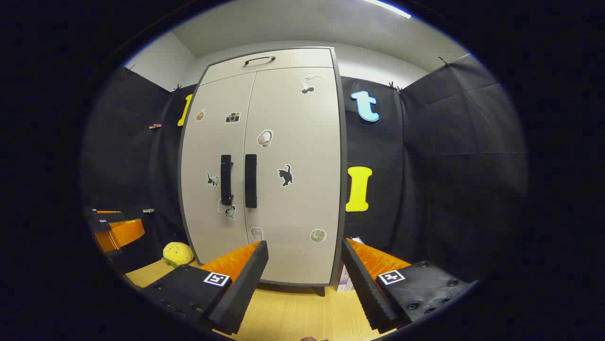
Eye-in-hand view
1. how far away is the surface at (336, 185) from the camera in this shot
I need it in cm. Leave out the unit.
37.8
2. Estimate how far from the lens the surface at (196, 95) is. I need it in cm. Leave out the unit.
38.7
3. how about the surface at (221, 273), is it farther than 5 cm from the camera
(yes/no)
Yes
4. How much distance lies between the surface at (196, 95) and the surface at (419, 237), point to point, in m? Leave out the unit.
1.450
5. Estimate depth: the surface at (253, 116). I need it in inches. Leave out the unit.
15.2
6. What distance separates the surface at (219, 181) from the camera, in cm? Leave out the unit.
39.8
